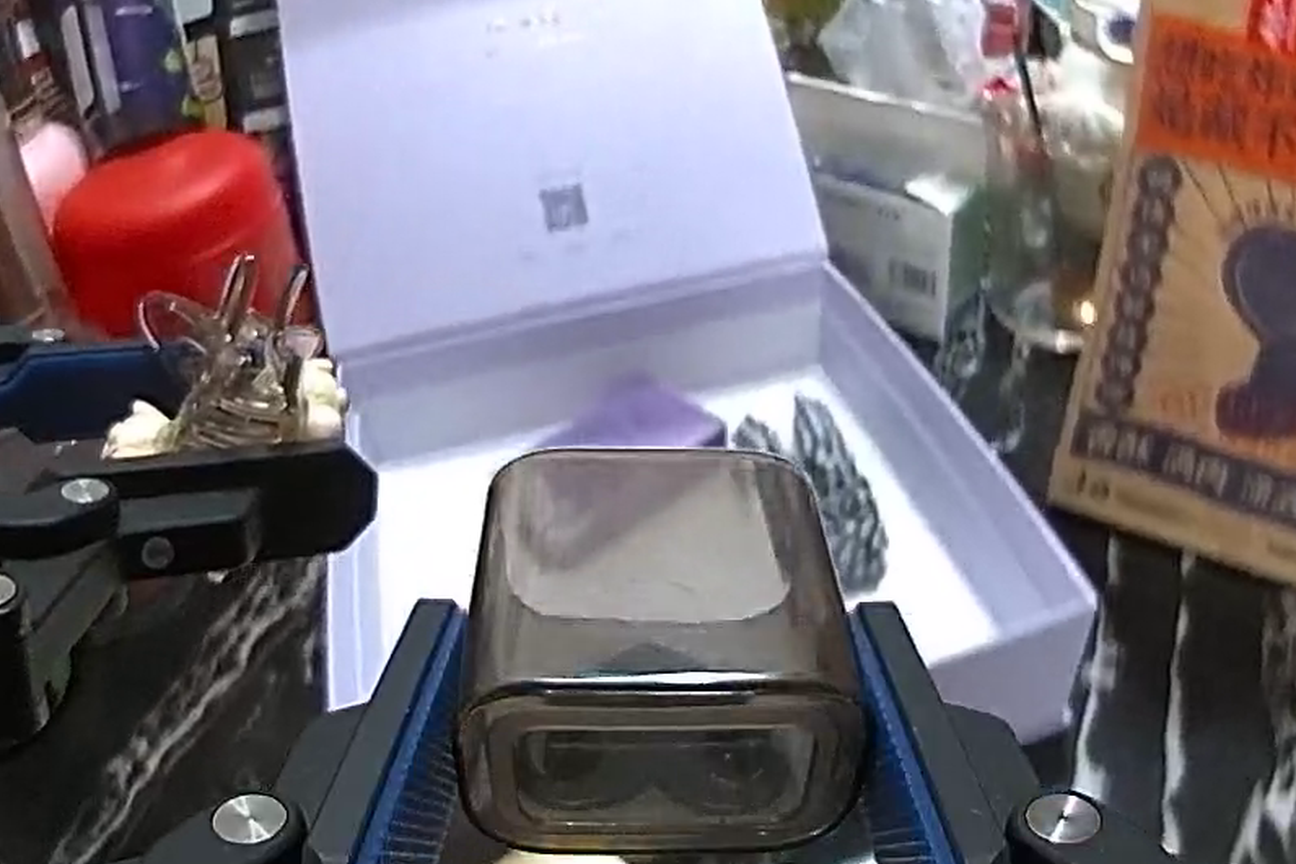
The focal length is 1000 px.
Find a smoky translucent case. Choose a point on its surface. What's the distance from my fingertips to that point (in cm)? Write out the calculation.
Where the fingertips would meet: at (667, 635), depth ≈ 12.9 cm
Smoky translucent case: at (655, 648), depth ≈ 10.2 cm
Forward = object depth − fingertip depth = 10.2 − 12.9 = -2.7 cm
Right of the fingertips ≈ -0.1 cm
Down from the fingertips ≈ -0.6 cm
Distance = √(forward² + right² + down²) = √((-2.7)² + (-0.1)² + (-0.6)²) = 2.8 cm
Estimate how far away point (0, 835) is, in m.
0.278
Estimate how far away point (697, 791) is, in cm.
10.1
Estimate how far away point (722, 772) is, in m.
0.100
